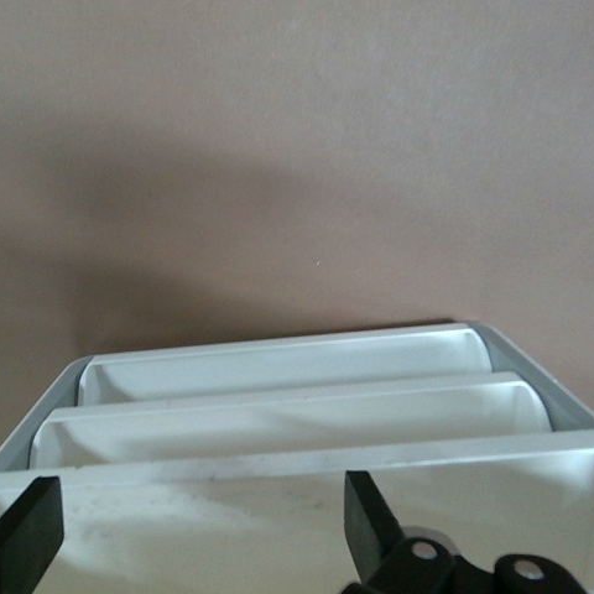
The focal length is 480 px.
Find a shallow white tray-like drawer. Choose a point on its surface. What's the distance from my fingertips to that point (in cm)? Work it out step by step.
Where the fingertips would meet: at (206, 483), depth ≈ 16.4 cm
Shallow white tray-like drawer: at (459, 407), depth ≈ 23.6 cm
Ahead = object depth - fingertip depth = 23.6 - 16.4 = 7.2 cm
Right of the fingertips ≈ 12.1 cm
Down from the fingertips ≈ -1.0 cm
Total distance = sqrt(ahead^2 + right^2 + down^2) = sqrt(7.2^2 + 12.1^2 + (-1.0)^2) = 14.1 cm
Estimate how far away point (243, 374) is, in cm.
31.3
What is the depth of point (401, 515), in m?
0.180
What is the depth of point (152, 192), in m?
0.293
